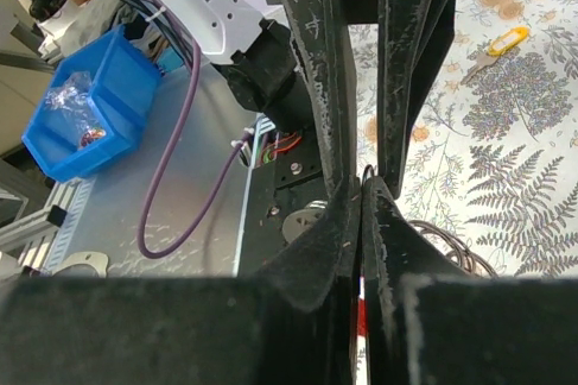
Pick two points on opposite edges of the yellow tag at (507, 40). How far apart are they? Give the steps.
True size ≈ 4.9 cm
Edge pixels: (488, 54), (526, 29)
Size in pixels = √((526 - 488)² + (54 - 29)²) = 45 px
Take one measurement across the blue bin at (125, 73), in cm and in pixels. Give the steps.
True size ≈ 24.5 cm
Edge pixels: (29, 149), (157, 68)
Size in pixels = √((157 - 29)² + (149 - 68)²) = 151 px
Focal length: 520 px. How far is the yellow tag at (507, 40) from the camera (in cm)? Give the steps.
Depth = focal length × true size / size in pixels = 520 × 4.9 / 45 = 56.6 cm
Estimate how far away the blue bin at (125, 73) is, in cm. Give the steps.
Depth = focal length × true size / size in pixels = 520 × 24.5 / 151 = 84.4 cm
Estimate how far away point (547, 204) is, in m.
0.425
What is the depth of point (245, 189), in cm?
63.0
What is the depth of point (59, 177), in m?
0.839
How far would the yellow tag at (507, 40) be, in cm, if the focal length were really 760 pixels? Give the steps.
Depth = focal length × true size / size in pixels = 760 × 4.9 / 45 = 82.8 cm
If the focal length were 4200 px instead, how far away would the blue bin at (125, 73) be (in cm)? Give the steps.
Depth = focal length × true size / size in pixels = 4200 × 24.5 / 151 = 681.5 cm
